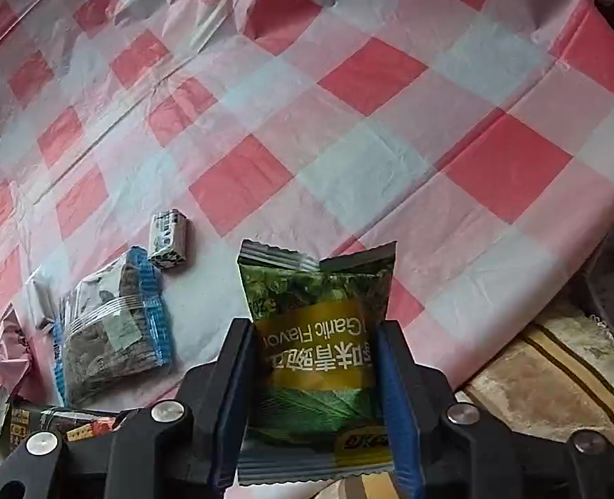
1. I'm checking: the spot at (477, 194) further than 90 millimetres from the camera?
Yes
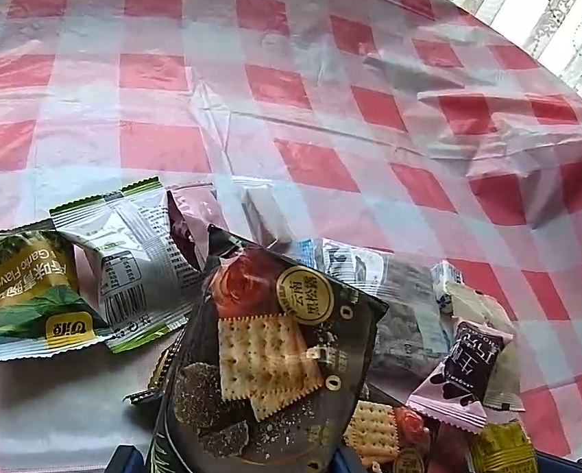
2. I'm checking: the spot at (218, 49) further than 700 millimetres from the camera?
No
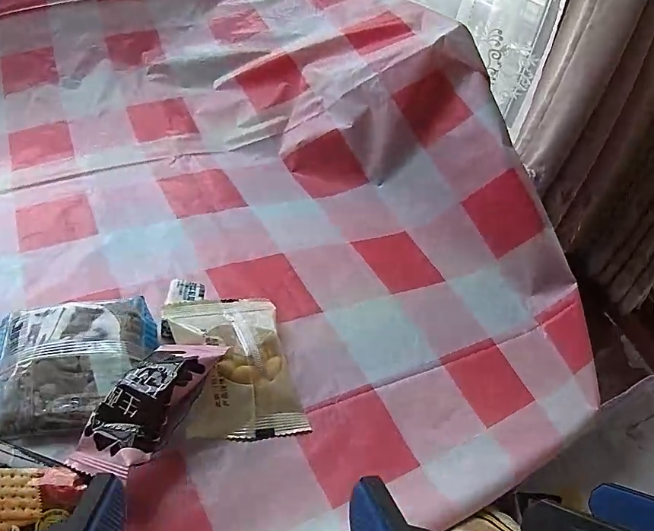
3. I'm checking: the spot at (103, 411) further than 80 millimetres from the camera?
Yes
